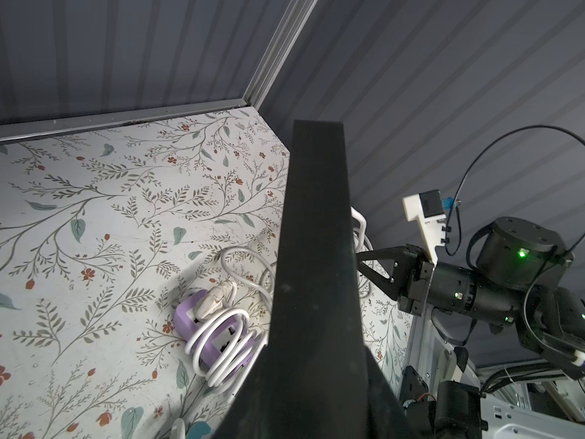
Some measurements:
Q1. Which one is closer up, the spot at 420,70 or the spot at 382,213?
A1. The spot at 420,70, it seems.

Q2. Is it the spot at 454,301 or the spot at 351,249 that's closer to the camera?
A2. I'd say the spot at 351,249.

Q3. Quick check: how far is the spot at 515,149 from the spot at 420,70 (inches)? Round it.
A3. Best guess: 9in.

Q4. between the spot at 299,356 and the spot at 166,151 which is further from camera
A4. The spot at 166,151, it's more distant.

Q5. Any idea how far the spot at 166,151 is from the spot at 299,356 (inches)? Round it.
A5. ~19in

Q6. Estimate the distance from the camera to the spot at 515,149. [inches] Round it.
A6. 18in or so.

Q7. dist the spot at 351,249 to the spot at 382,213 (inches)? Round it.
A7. Around 24in, point to point.

